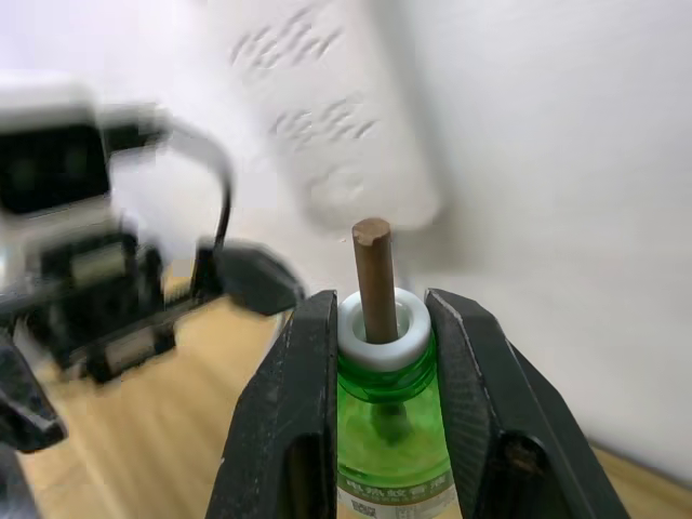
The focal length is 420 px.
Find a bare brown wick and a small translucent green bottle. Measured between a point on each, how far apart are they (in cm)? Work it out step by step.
Bare brown wick: pixel (374, 275), depth ≈ 7.9 cm
Small translucent green bottle: pixel (390, 431), depth ≈ 9.0 cm
Gap across the image ≈ 3.4 cm
Depth gap = 9.0 - 7.9 = 1.1 cm
Distance = √(gap across the image² + depth gap²) = √(3.4² + 1.1²) = 3.6 cm
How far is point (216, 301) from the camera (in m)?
0.180
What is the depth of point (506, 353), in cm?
7.0
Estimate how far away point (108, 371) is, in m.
0.169
